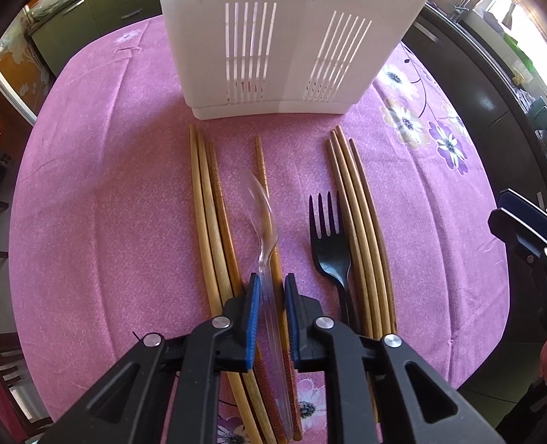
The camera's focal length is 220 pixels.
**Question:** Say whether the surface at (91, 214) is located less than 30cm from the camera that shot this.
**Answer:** yes

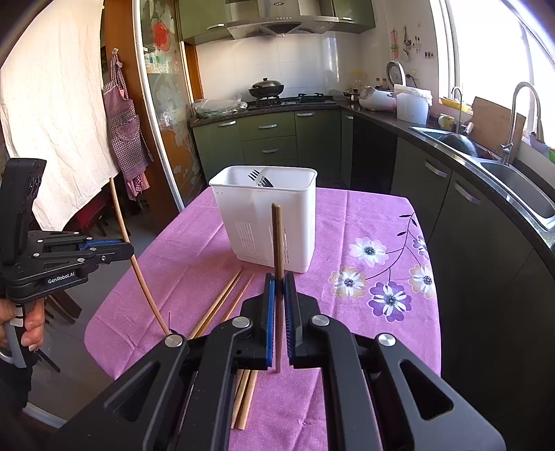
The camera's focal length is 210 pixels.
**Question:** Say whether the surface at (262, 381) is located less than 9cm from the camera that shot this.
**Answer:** no

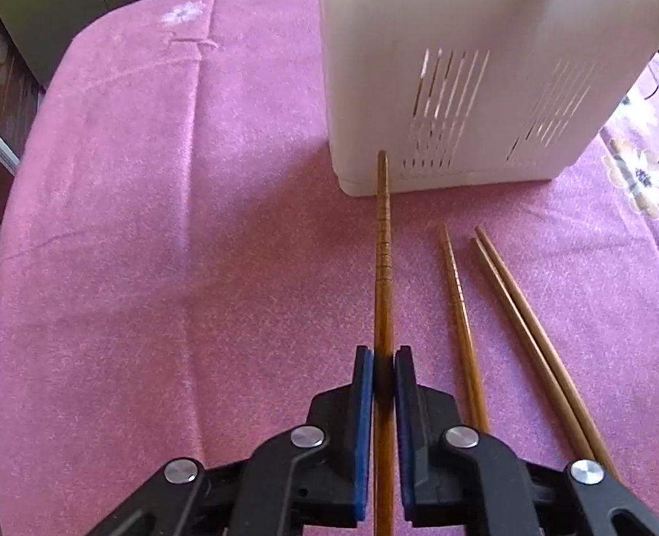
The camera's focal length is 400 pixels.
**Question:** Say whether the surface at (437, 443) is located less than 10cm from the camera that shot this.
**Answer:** yes

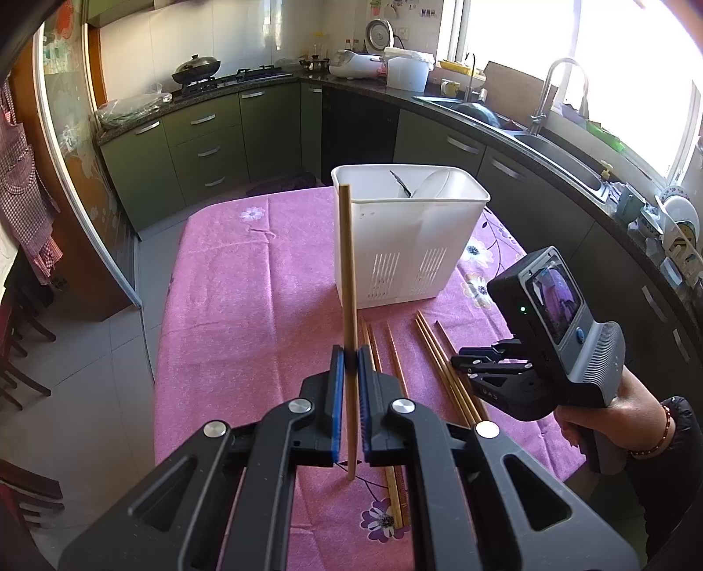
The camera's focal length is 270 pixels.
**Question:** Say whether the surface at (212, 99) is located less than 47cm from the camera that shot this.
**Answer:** no

